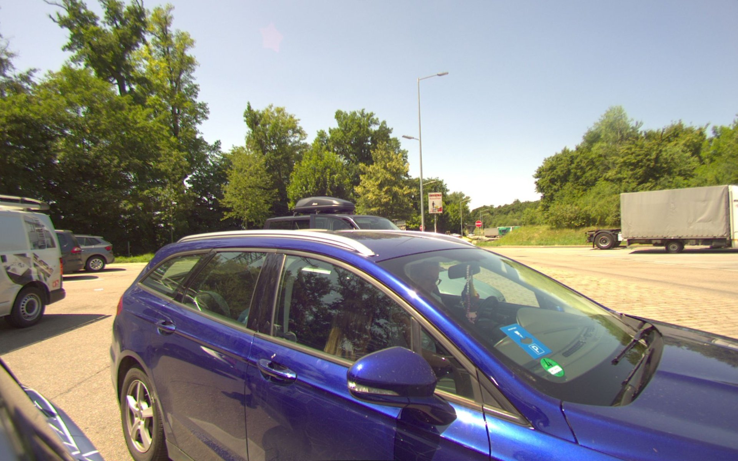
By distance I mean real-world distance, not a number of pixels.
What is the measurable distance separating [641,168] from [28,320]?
148ft

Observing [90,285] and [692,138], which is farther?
[692,138]

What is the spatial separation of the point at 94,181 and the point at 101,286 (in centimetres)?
1841

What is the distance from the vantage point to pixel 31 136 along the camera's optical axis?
25.2m

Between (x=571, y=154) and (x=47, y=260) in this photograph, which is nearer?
(x=47, y=260)

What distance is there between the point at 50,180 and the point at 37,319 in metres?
23.3

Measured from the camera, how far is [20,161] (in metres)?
21.5

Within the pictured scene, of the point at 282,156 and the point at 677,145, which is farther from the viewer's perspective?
the point at 282,156

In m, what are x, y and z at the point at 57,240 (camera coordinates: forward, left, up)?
(7.15, 5.70, -0.21)

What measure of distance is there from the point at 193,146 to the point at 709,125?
169ft

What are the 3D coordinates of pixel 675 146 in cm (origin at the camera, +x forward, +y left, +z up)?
(3695, -3013, 772)

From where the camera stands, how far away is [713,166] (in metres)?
33.9

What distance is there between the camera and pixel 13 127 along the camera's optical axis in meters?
20.9

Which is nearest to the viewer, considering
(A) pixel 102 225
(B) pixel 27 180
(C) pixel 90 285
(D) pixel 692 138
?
(C) pixel 90 285

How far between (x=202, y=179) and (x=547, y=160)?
42.9m

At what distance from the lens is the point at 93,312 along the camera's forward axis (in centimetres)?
755

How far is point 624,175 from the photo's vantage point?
37033mm

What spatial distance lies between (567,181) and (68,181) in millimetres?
48625

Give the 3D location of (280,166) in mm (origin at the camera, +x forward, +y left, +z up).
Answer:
(52245, 11290, 8229)

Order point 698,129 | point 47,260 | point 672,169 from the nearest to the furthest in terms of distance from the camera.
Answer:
point 47,260
point 672,169
point 698,129

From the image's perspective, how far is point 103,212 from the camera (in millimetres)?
25987

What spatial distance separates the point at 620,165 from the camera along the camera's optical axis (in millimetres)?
37794

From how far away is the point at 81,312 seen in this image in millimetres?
7589
